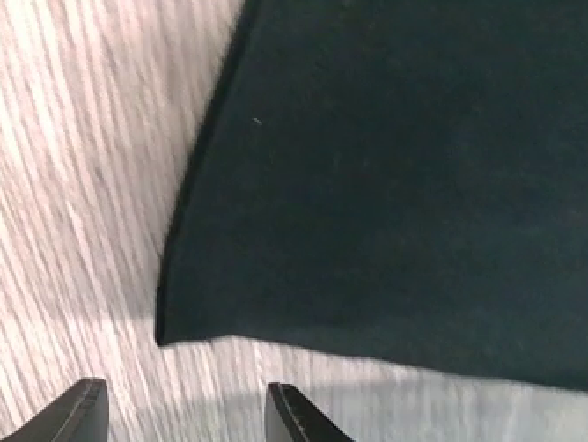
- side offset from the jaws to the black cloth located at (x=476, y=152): 60 millimeters right
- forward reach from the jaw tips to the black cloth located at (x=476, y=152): 33 millimeters
